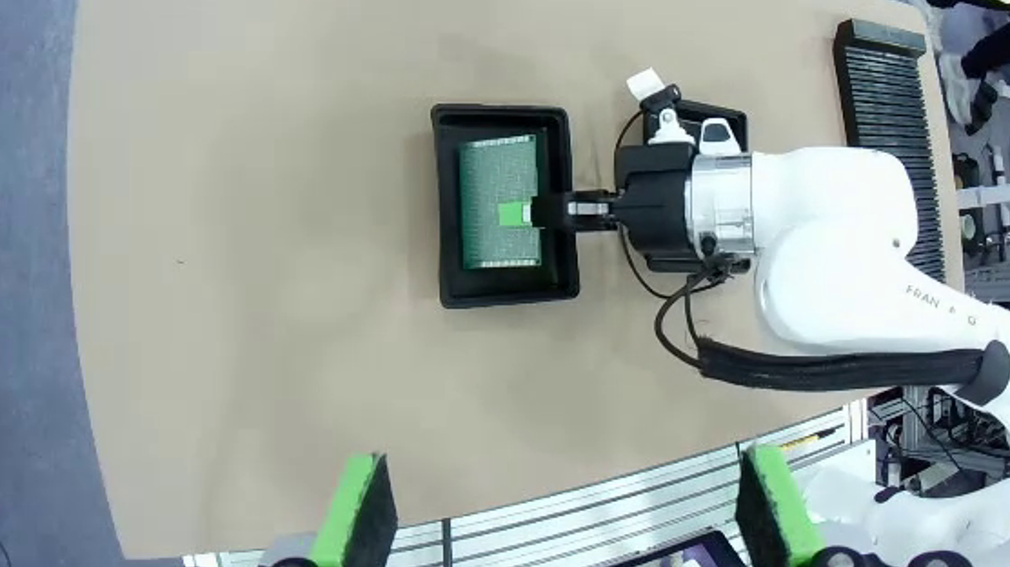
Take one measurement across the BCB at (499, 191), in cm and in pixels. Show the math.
True span ≈ 12.4 cm
Opposite edges: (498, 139), (501, 266)
Span in the image = √((501 − 498)² + (266 − 139)²) = 127 px
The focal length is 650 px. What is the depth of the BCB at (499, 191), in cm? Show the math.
Depth = focal length × true span ÷ span in the image = 650 × 12.4 ÷ 127 = 63.5 cm
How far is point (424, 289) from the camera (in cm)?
60.9
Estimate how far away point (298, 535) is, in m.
0.55
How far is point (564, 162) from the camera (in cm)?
64.3
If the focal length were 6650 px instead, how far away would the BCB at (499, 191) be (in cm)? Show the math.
Depth = focal length × true span ÷ span in the image = 6650 × 12.4 ÷ 127 = 649.3 cm
